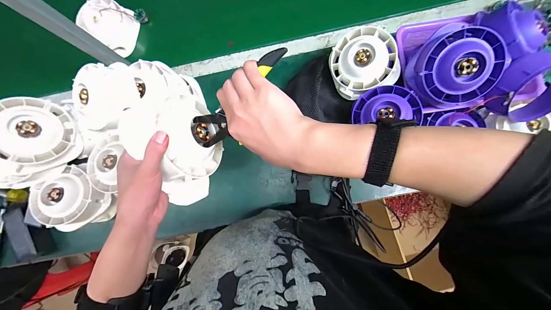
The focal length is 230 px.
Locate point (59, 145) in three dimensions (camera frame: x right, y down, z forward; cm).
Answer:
(-42.1, -1.8, 45.1)

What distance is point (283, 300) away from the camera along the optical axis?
0.22 m

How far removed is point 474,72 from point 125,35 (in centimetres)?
77.5

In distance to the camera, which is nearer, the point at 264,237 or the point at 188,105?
the point at 264,237

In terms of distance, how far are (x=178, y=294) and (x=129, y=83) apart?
0.41 m

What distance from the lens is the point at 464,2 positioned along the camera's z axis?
1.827 ft

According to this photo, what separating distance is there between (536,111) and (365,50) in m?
0.36

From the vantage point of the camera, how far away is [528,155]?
16.9cm

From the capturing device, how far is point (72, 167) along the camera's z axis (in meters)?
0.51

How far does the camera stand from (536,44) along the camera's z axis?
1.393ft

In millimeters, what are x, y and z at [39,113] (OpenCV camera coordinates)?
(-440, -77, 432)

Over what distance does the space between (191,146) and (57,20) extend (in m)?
0.31

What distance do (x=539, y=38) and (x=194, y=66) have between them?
2.355ft

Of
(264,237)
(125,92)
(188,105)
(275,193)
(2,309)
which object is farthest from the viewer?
(2,309)

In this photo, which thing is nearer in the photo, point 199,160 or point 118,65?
point 199,160

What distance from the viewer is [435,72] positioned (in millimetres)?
419

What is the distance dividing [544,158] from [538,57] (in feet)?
1.32

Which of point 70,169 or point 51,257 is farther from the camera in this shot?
point 51,257

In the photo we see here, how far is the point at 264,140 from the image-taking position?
24.2 centimetres

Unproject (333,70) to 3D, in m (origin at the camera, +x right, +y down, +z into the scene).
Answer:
(0.129, -0.189, 0.515)

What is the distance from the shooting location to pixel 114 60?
1.595 ft

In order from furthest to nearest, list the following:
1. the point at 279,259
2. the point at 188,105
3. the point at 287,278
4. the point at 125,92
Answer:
the point at 125,92
the point at 188,105
the point at 279,259
the point at 287,278

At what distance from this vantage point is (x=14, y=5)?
0.32 m
